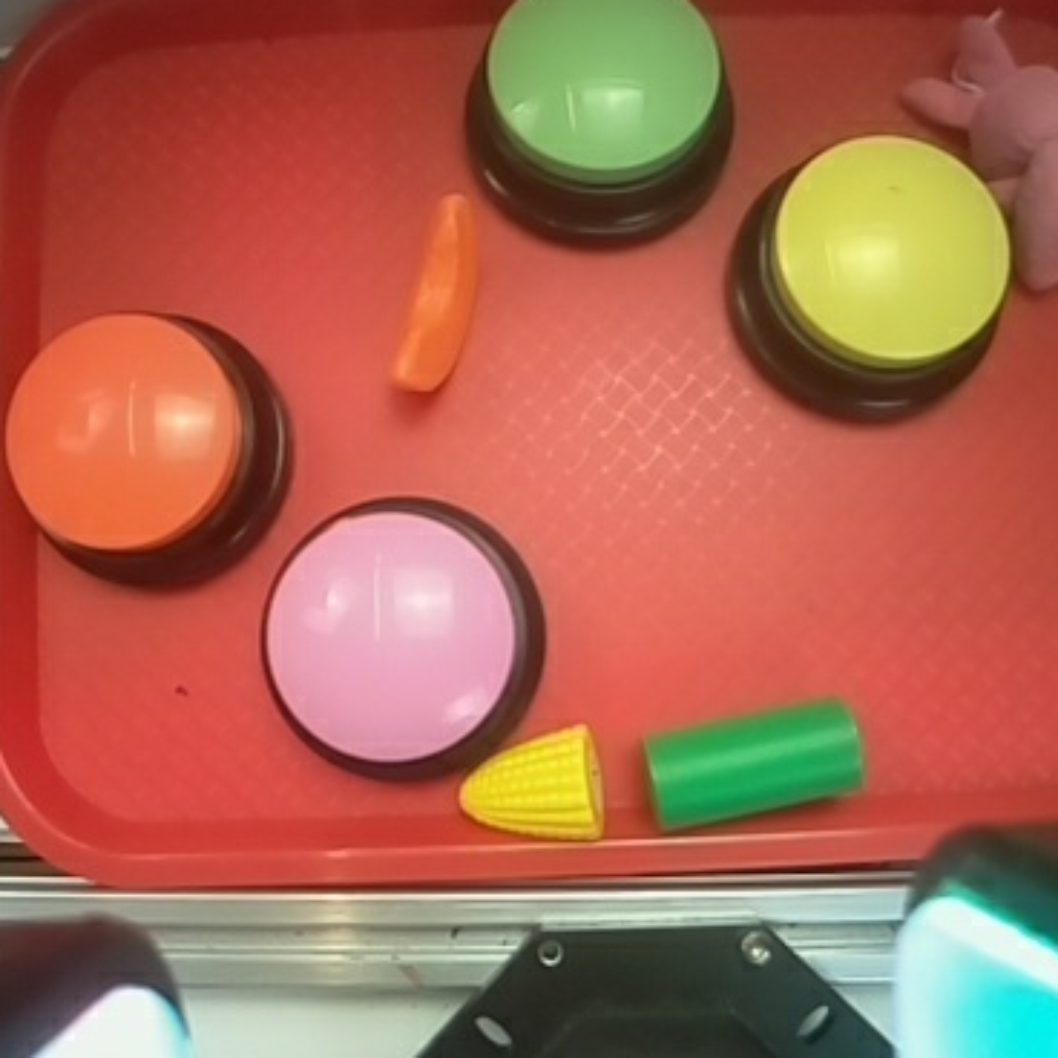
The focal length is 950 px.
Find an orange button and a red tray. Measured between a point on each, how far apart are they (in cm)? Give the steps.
Orange button: pixel (122, 438), depth ≈ 28.1 cm
Red tray: pixel (1016, 570), depth ≈ 31.3 cm
Offset across the image ≈ 28.6 cm
Depth offset = 31.3 - 28.1 = 3.2 cm
Straight-line distance = √(offset across the image² + depth offset²) = √(28.6² + 3.2²) = 28.8 cm
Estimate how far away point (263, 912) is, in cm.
30.5
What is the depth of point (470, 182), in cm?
31.8
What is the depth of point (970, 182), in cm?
28.0
